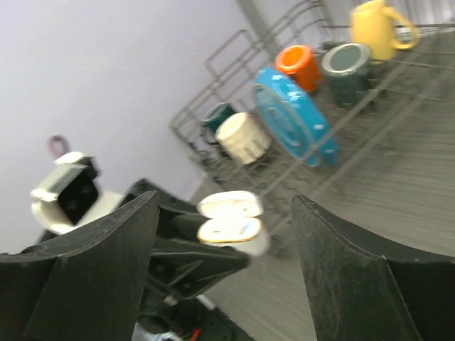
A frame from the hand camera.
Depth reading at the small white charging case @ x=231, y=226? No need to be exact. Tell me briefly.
Close to 21 cm.
